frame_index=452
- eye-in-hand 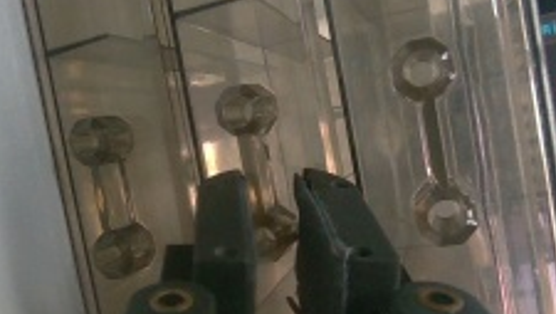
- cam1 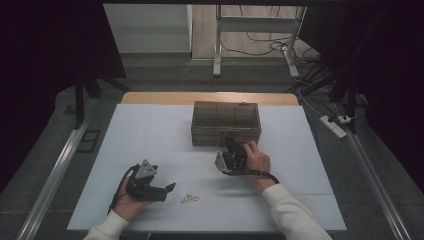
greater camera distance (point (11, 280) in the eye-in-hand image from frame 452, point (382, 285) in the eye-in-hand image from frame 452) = point (11, 280) in the eye-in-hand image from frame 452
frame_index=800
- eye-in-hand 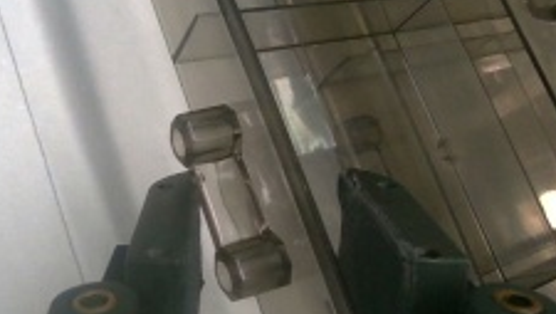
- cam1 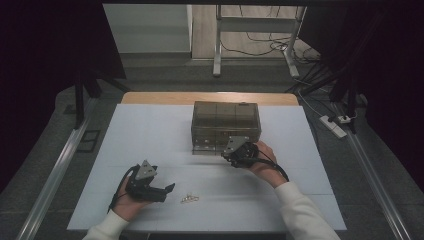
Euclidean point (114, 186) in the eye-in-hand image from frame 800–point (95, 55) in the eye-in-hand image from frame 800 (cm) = 4.0
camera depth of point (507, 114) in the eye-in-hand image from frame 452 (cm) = 9.1
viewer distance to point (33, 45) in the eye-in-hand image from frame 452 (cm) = 12.2
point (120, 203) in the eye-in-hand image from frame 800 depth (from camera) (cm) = 13.9
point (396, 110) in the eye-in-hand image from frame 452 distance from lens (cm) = 8.4
